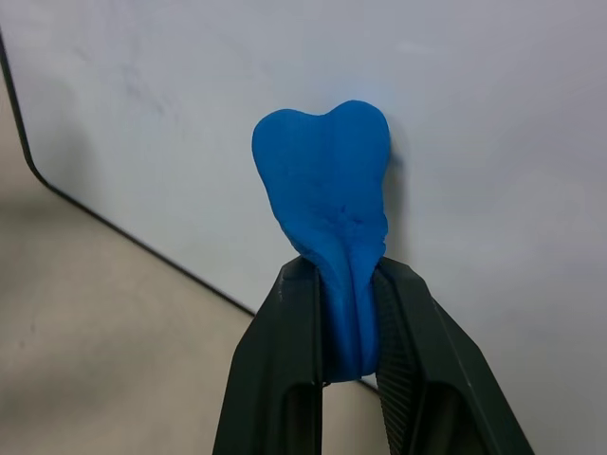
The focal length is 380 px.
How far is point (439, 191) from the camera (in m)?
0.106
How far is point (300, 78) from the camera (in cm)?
10.9
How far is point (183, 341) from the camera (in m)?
0.171
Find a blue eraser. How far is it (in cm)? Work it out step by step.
Pixel: (321, 163)
Edges: (317, 115), (352, 380)
Apparent size = √((352 - 317)² + (380 - 115)²) = 267 px
Actual size ≈ 6.3 cm
Depth = focal length · actual size / apparent size = 380 · 6.3 / 267 = 9.0 cm
